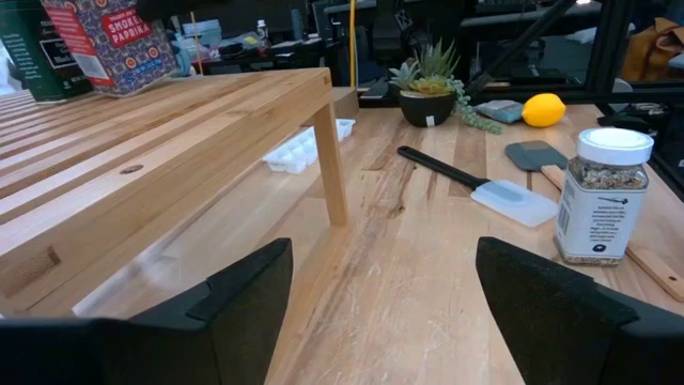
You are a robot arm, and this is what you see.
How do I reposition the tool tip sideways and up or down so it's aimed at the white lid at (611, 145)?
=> 0.176m to the right; 0.007m up.
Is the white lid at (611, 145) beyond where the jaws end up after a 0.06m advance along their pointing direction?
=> Yes.
